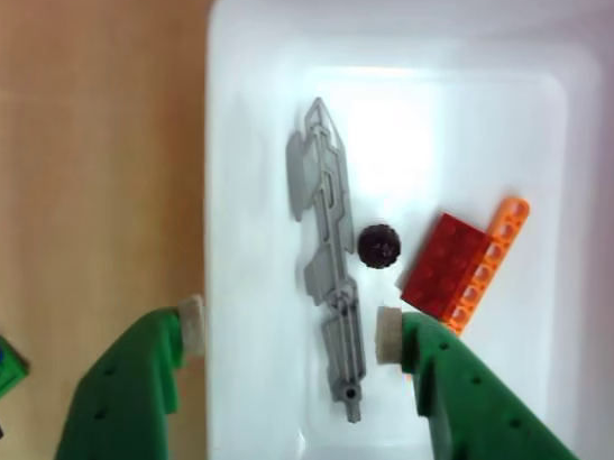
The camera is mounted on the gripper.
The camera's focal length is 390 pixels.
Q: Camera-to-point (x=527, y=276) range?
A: approx. 8.1 inches
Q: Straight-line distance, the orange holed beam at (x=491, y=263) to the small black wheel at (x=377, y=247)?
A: approx. 2.3 inches
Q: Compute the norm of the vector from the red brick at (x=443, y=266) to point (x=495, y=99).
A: approx. 3.4 inches
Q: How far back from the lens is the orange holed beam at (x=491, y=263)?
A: approx. 7.7 inches
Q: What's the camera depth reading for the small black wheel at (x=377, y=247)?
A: approx. 7.6 inches
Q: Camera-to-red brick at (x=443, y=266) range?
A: approx. 7.7 inches
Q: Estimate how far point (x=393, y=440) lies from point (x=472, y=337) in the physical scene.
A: approx. 2.8 inches
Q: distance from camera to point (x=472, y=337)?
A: approx. 8.3 inches
